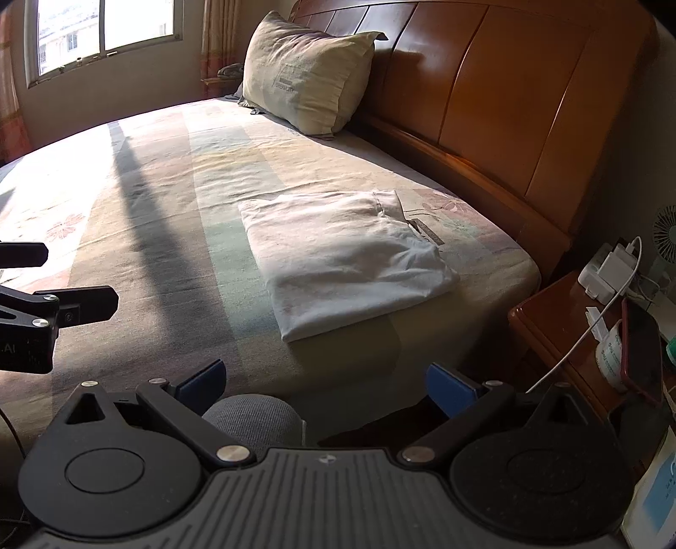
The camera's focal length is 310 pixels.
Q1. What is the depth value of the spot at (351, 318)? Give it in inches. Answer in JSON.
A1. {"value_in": 13.2}

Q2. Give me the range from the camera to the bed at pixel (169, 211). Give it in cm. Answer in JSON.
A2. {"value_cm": 50.1}

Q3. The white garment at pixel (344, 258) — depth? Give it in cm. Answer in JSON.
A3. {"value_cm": 38.6}

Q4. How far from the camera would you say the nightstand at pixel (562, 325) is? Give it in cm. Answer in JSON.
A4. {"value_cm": 32.0}

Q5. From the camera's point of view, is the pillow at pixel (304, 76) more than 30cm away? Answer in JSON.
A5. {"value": true}

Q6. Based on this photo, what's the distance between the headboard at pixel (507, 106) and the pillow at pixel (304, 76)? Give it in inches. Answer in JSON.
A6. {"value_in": 21.9}

